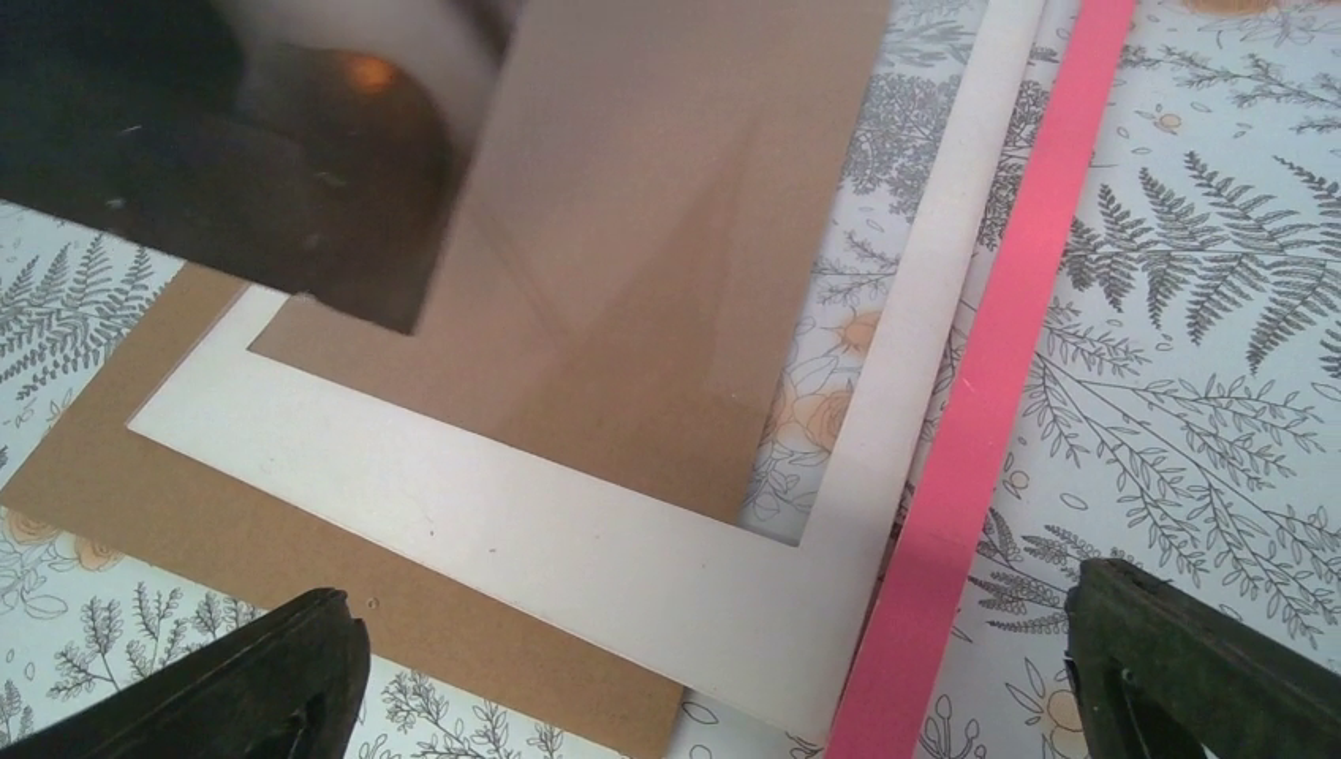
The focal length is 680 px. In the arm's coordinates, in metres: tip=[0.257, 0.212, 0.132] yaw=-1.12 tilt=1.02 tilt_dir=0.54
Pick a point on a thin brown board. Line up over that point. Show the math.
Thin brown board: pixel (105, 483)
Where the gripper would land: (751, 725)
Offset right in the picture ~ -0.263 m
Offset up in the picture ~ 0.091 m
Picture right, in the arm's axes = (cos(yaw), sin(yaw)) = (cos(-1.12), sin(-1.12)) = (0.436, -0.900)
Picture up, in the arm's axes = (-sin(yaw), cos(yaw)) = (0.900, 0.436)
Move = offset right * picture right + offset up * picture up = -0.263 * (0.436, -0.900) + 0.091 * (0.900, 0.436) = (-0.033, 0.276) m
Goal = tip + move = (0.257, 0.212) + (-0.033, 0.276) = (0.224, 0.488) m
Length of the move = sqrt((-0.033)**2 + 0.276**2) = 0.278 m
Already lined up (within 0.02 m)? 0.278 >= 0.02, so no
